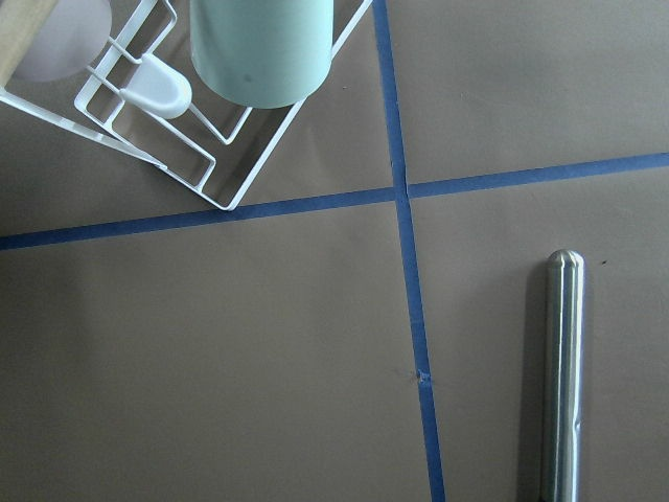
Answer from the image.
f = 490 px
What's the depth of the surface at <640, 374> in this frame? 34.5 cm
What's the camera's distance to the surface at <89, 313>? 35.2 cm
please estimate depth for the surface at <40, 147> 34.9 cm
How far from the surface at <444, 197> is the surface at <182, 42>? 21.5 cm
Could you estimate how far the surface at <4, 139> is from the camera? 34.9 cm
